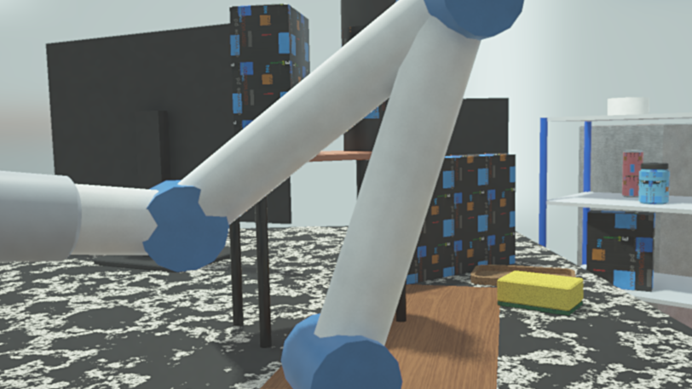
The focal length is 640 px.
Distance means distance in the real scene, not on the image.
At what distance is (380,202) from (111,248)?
0.157 meters

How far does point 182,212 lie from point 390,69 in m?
0.149

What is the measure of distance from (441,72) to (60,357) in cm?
54.8

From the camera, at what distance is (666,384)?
573mm

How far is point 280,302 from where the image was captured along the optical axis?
0.884 m

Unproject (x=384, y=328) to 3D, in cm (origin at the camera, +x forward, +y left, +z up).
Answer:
(34.7, -2.1, -7.4)

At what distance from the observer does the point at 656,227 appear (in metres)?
2.442

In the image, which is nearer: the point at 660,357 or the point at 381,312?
the point at 381,312

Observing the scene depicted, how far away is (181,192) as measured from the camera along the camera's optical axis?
1.242 feet

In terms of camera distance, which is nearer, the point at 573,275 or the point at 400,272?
the point at 400,272

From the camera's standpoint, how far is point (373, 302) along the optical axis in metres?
0.340

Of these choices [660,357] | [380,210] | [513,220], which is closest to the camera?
[380,210]

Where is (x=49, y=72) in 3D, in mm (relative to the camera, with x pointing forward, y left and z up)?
(1289, 599, 246)

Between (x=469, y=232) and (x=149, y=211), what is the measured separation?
73.6 centimetres

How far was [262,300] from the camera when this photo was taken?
68.9 cm

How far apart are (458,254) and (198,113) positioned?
520 millimetres

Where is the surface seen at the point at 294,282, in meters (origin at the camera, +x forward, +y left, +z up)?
(1.004, 0.081, -0.139)

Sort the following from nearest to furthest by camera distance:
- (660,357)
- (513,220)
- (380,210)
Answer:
(380,210) < (660,357) < (513,220)

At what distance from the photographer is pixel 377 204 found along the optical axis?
0.342 m

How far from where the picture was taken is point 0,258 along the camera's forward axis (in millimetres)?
327

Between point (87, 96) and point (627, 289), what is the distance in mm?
1399

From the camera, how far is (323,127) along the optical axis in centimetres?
36.9
